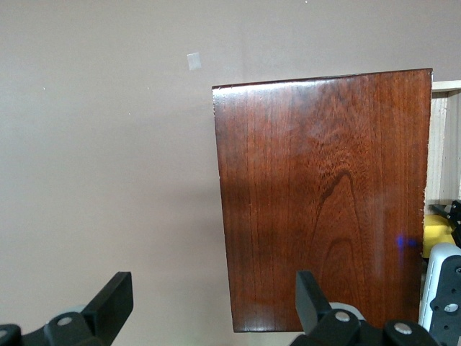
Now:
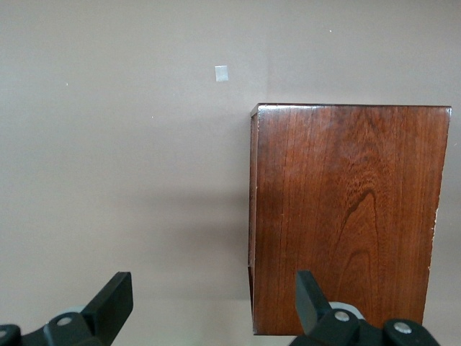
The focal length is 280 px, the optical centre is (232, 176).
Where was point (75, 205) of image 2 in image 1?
[65, 208]
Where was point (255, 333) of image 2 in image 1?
[235, 330]
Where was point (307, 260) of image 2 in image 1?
[282, 252]
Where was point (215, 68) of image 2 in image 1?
[187, 56]
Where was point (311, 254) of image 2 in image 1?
[286, 245]
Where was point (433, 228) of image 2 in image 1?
[422, 209]
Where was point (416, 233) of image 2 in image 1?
[403, 216]
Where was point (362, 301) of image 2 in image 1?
[348, 294]
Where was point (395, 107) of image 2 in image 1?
[366, 76]
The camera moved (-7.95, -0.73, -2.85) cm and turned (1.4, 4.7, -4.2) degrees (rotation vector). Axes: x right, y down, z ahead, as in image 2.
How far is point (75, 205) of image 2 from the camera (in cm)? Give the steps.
In image 1: (65, 208)
Lens distortion: small
Without the rotation = (65, 208) rotated by (-1.4, -4.7, 4.2) degrees = (29, 203)
Shift in x = 29 − 75 = -46 px
Pixels from centre = 29 − 232 = -203 px
Depth = (focal length × move right − pixels from centre × move ahead) / shift = (280 × (-7.95) − (-203) × (-2.85)) / (-46) = (-2226 − 578.55) / (-46) = -2804.55 / (-46) = 61.0 cm
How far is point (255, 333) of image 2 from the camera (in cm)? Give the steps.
In image 1: (235, 330)
Lens distortion: small
Without the rotation = (235, 330) rotated by (-1.4, -4.7, 4.2) degrees = (200, 339)
Shift in x = 200 − 255 = -55 px
Pixels from centre = 200 − 232 = -32 px
Depth = (focal length × move right − pixels from centre × move ahead) / shift = (280 × (-7.95) − (-32) × (-2.85)) / (-55) = (-2226 − 91.2) / (-55) = -2317.2 / (-55) = 42.1 cm
